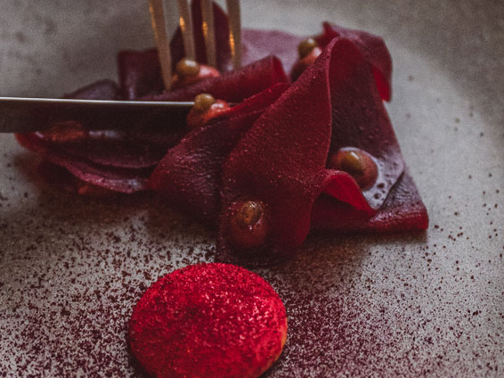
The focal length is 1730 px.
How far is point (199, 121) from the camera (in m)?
0.433
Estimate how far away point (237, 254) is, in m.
0.415
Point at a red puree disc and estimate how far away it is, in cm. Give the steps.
Pixel: (207, 328)
Opposite edges: (129, 338), (285, 317)
Size in the image = √((285 − 129)² + (338 − 317)²) = 157 px
Real size ≈ 3.5 cm
Depth = focal length × real size / size in the image = 1730 × 3.5 / 157 = 38.6 cm
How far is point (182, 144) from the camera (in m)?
0.426
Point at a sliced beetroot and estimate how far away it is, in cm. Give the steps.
Pixel: (257, 141)
Opposite edges: (20, 137), (398, 147)
Size in the image = √((398 − 20)² + (147 − 137)²) = 378 px
Real size ≈ 9.3 cm
Depth = focal length × real size / size in the image = 1730 × 9.3 / 378 = 42.6 cm
